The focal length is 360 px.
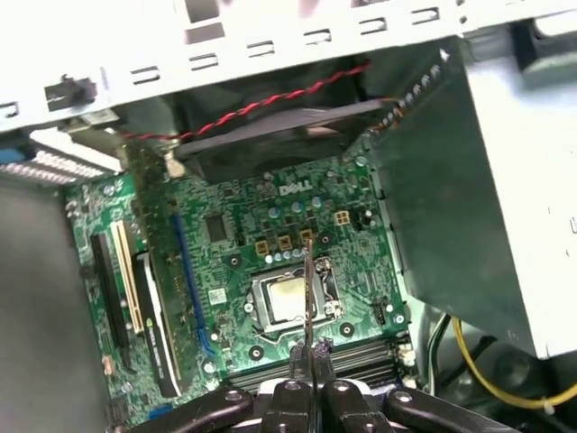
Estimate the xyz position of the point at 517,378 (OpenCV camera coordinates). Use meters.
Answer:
(0.197, 0.134, 0.302)

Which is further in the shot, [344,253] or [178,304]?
[344,253]

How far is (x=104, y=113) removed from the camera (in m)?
0.138

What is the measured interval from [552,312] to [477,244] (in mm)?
42

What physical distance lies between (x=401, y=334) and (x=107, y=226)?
0.252m

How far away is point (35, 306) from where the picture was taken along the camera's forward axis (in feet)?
0.755

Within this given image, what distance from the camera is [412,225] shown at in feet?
0.842

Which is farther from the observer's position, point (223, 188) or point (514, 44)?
point (223, 188)

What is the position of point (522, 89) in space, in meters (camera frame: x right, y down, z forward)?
(0.102, -0.057, 0.153)

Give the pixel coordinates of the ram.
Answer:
(306, 280)

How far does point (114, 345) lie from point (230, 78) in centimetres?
23.2

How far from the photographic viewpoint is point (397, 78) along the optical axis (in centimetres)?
20.5

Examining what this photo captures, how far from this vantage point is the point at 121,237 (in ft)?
0.906

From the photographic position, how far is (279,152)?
19.8cm

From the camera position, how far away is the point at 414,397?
108mm

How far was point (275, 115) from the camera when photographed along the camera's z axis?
0.148 meters

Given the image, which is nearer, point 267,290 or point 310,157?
point 310,157

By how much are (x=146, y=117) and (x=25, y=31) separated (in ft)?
0.769
